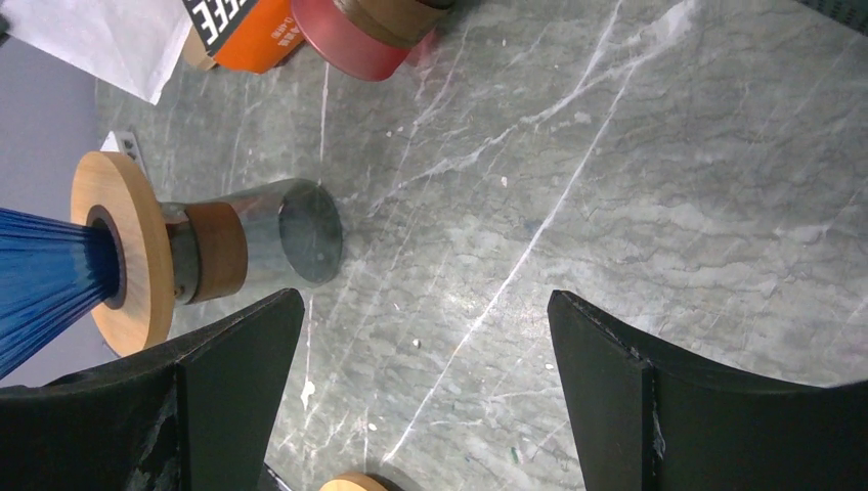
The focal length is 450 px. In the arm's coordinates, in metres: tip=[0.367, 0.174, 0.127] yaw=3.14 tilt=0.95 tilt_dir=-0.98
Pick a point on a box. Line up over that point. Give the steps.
Box: at (248, 31)
Spot straight below the gripper: (562, 256)
Gap right in the picture ≈ -0.208 m
Gap up in the picture ≈ 0.143 m
Picture right, in the arm's axes = (cos(yaw), sin(yaw)) = (cos(3.14), sin(3.14)) = (-1.000, 0.002)
Picture up, in the arm's axes = (-sin(yaw), cos(yaw)) = (-0.002, -1.000)
Move = gap right × picture right + gap up × picture up = -0.208 × (-1.000, 0.002) + 0.143 × (-0.002, -1.000) = (0.208, -0.143) m
Target = tip + move = (0.367, 0.174) + (0.208, -0.143) = (0.575, 0.031) m
Distance to move = √(0.208² + (-0.143)²) = 0.252 m
Lined up before moving (within 0.02 m)? 0.252 ≥ 0.02, so no
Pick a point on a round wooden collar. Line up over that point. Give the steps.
Round wooden collar: at (110, 183)
Spot straight below the gripper: (562, 256)
Gap right in the picture ≈ -0.191 m
Gap up in the picture ≈ 0.039 m
Picture right, in the arm's axes = (cos(yaw), sin(yaw)) = (cos(3.14), sin(3.14)) = (-1.000, 0.002)
Picture up, in the arm's axes = (-sin(yaw), cos(yaw)) = (-0.002, -1.000)
Move = gap right × picture right + gap up × picture up = -0.191 × (-1.000, 0.002) + 0.039 × (-0.002, -1.000) = (0.191, -0.039) m
Target = tip + move = (0.367, 0.174) + (0.191, -0.039) = (0.558, 0.135) m
Distance to move = √(0.191² + (-0.039)²) = 0.195 m
Lined up before moving (within 0.02 m)? 0.195 ≥ 0.02, so no
